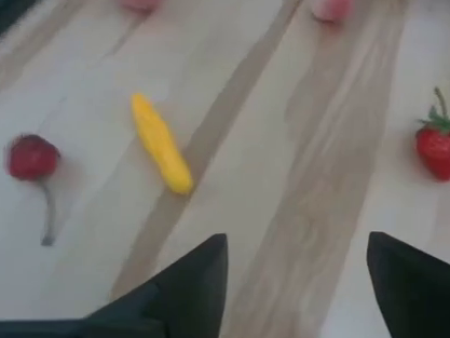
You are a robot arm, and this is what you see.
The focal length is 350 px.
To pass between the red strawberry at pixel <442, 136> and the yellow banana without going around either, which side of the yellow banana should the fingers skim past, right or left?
right
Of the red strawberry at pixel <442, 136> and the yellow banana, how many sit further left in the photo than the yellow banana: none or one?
none
